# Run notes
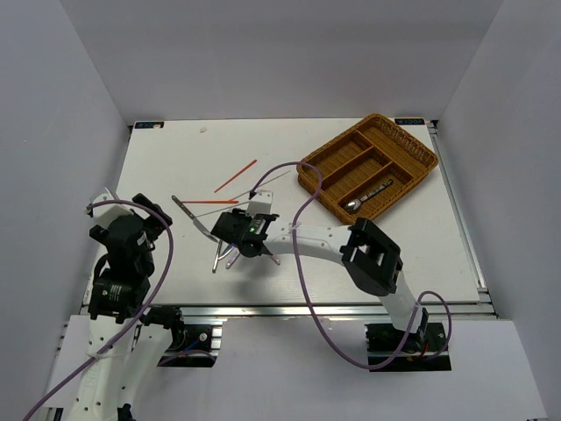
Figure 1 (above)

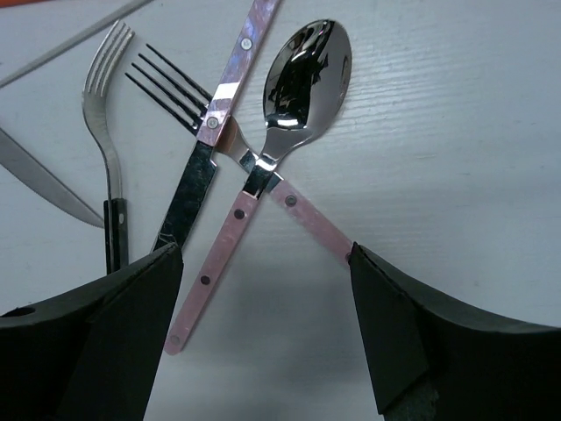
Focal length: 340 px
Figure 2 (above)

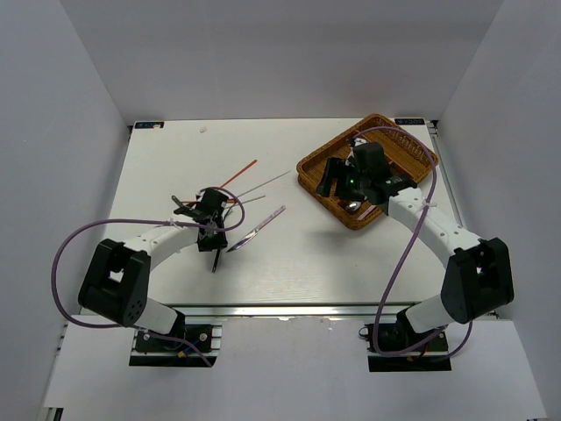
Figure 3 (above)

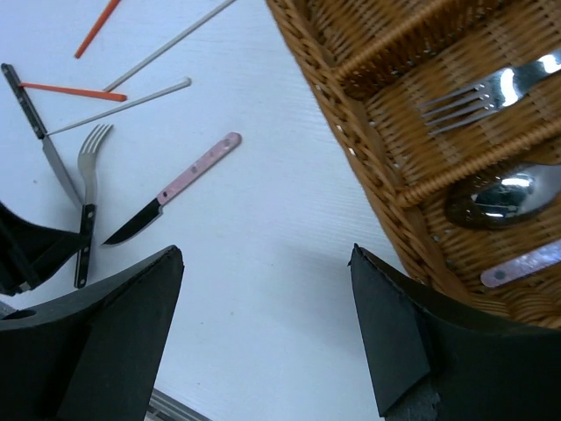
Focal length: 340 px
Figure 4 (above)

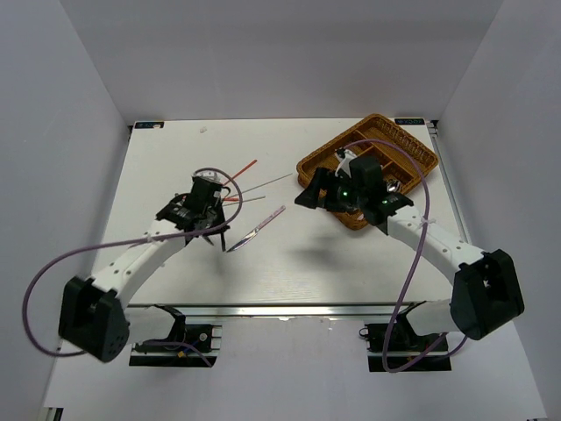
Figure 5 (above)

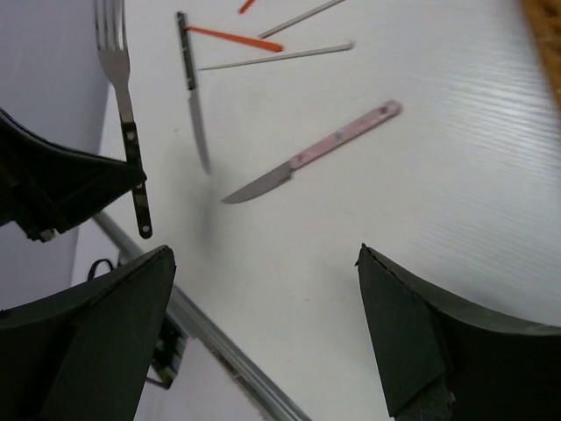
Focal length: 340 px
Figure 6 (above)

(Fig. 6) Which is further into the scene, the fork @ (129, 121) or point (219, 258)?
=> Point (219, 258)
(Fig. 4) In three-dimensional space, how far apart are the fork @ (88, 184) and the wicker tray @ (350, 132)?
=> ~34.0 cm
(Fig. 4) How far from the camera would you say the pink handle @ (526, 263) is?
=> ~21.6 cm
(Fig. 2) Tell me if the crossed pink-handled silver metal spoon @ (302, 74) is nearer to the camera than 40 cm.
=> Yes
